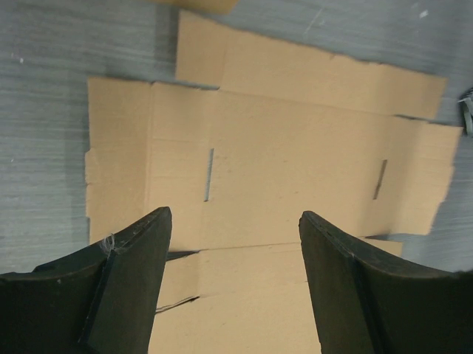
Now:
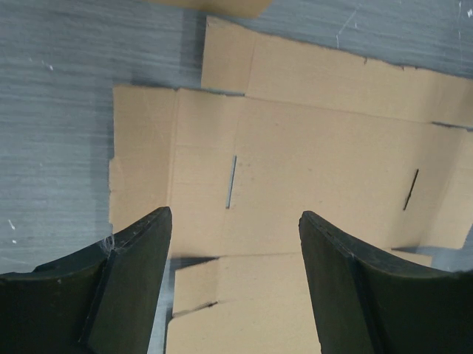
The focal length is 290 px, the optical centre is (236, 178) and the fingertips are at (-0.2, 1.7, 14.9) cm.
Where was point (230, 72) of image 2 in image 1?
[204, 67]
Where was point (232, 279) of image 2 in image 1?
[213, 273]
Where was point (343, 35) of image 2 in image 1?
[310, 31]
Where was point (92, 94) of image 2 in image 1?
[65, 88]
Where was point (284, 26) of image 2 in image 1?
[255, 22]
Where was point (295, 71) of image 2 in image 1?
[267, 66]
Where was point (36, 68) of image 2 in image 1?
[5, 61]
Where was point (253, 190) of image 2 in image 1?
[231, 183]
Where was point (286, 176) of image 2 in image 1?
[262, 168]
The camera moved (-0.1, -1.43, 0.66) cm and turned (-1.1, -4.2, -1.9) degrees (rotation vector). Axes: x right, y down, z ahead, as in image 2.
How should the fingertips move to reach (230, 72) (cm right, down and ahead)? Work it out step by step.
Same point in image 1: (204, 67)
Lens distortion: small
With the camera's turn undone = (204, 67) rotated by (1.1, 4.2, 1.9) degrees = (229, 60)
Parallax in y = 60 - 72 = -12 px
Pixels from centre = 60 - 178 = -118 px
Depth = (focal length * move down - pixels from centre * move ahead) / parallax = (290 * (-1.43) - (-118) * 0.66) / (-12) = (-414.7 - (-77.88)) / (-12) = -336.82 / (-12) = 28.1 cm
Right of the camera = (x - centre x) * depth / focal length = (230 - 236) * 28.1 / 290 = -0.6 cm
Down from the camera = (y - centre y) * depth / focal length = (72 - 178) * 28.1 / 290 = -10.3 cm
Offset = (right, down, depth) - fingertips = (-0.6, -10.3, 28.1) - (-0.2, 1.7, 14.9) = (-0.4, -12.0, 13.2) cm
Is that point where the fingertips would close? no
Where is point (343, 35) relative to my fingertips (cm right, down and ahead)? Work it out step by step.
Same point in image 1: (310, 31)
Lens distortion: small, but the point shifts too little to triangulate reliably
Depth ~ 29.5 cm
Right of the camera ~ 10.9 cm
Down from the camera ~ -14.8 cm
Offset = (right, down, depth) - fingertips = (10.9, -14.8, 29.5) - (-0.2, 1.7, 14.9) = (11.1, -16.5, 14.6) cm
Is that point where the fingertips would close? no
